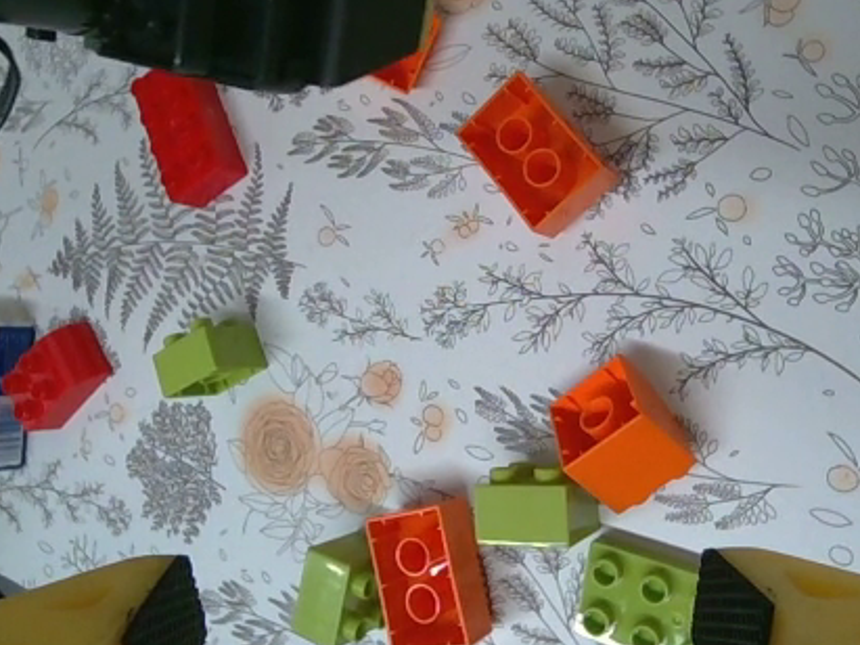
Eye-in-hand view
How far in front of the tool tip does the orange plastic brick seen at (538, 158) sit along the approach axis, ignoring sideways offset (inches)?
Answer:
roughly 7.8 inches
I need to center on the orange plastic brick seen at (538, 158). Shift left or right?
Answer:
right
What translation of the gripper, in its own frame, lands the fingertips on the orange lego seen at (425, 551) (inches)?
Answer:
left by 0.2 inches, down by 5.3 inches and forward by 5.8 inches
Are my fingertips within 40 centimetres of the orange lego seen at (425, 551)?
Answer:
yep
